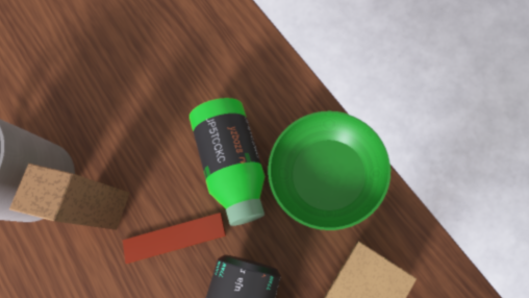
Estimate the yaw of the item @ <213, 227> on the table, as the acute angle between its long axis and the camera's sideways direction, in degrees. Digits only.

14

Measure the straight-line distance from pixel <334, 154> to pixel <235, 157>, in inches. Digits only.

3.6

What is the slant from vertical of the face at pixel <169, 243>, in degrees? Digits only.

90

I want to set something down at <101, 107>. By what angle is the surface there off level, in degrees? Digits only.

0

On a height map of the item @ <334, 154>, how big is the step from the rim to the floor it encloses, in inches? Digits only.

0.9

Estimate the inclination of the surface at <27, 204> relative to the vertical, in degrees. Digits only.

90

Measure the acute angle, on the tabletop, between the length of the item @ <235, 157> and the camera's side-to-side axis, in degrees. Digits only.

73

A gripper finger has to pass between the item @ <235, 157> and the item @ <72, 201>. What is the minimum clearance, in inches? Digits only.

3.1

